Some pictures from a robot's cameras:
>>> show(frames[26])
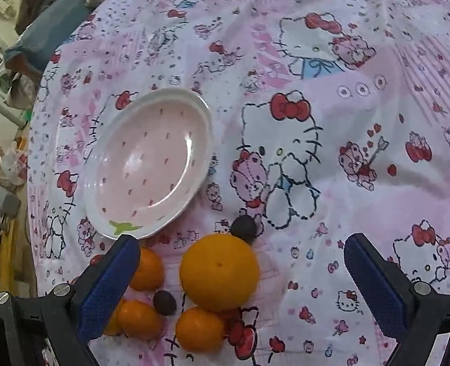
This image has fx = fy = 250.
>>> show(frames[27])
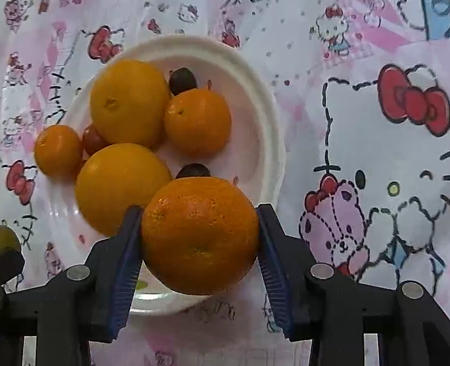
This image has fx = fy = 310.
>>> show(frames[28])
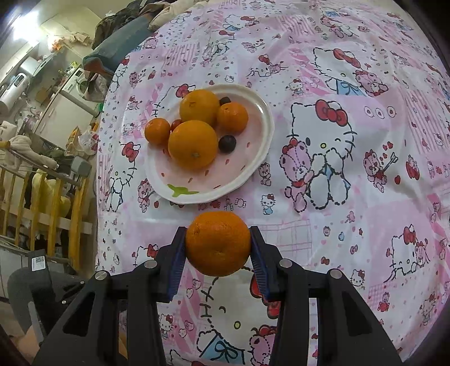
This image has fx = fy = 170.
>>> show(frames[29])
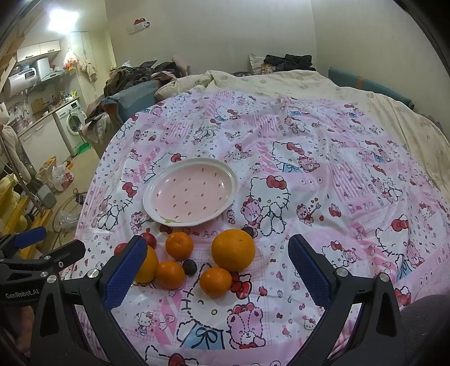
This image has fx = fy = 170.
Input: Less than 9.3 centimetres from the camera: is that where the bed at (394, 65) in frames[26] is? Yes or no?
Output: No
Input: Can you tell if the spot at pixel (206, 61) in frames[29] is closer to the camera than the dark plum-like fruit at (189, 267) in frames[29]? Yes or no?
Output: No
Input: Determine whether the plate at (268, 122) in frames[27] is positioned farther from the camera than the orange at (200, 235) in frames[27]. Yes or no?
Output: Yes
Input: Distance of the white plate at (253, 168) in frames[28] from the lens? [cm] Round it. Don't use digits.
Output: Eighteen centimetres
